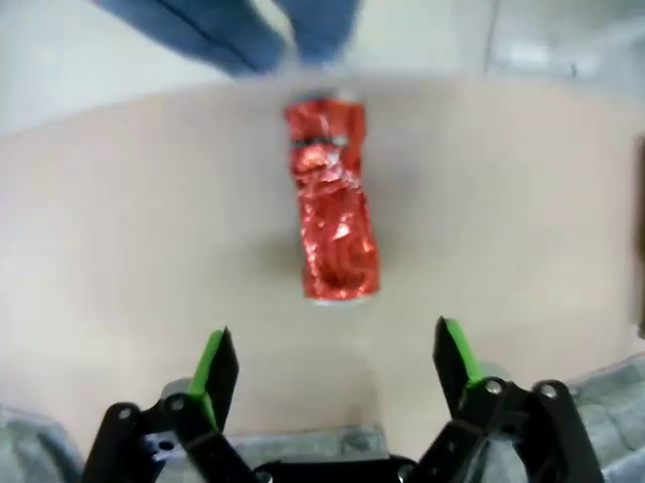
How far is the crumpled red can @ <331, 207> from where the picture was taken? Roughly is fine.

213mm.

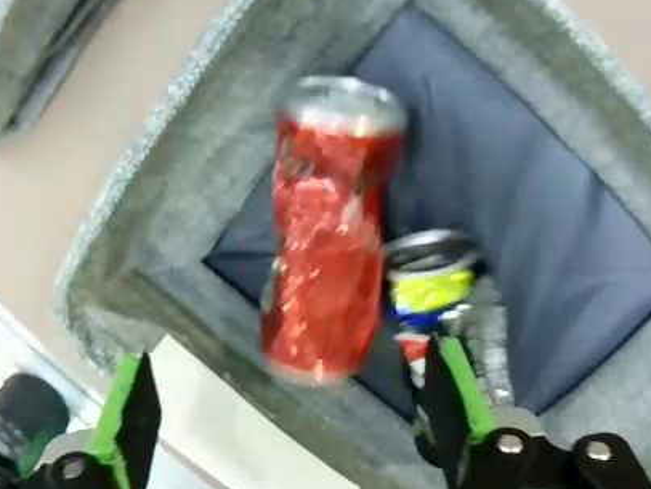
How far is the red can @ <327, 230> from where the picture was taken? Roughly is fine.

220mm.

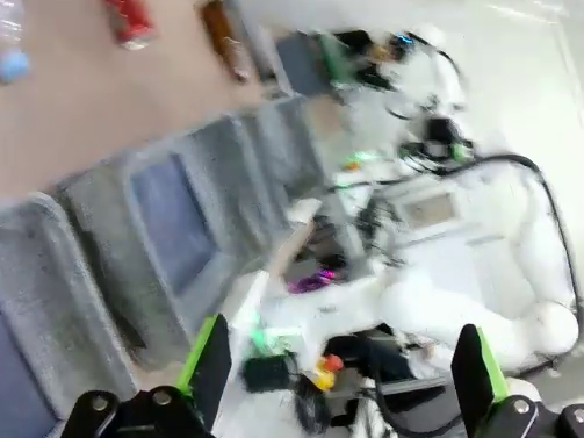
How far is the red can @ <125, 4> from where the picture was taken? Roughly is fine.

519mm.

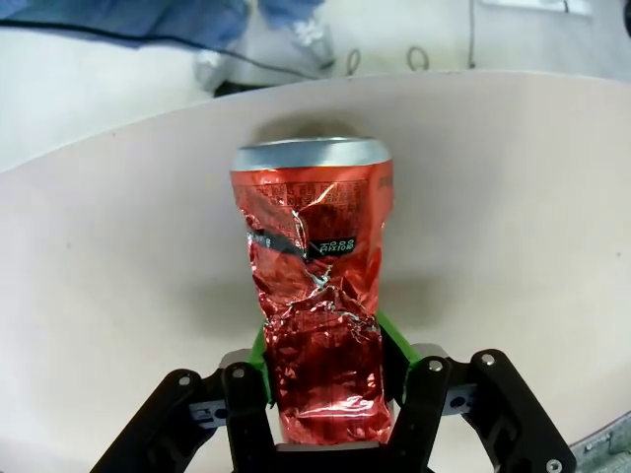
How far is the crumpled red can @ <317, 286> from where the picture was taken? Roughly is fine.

109mm.

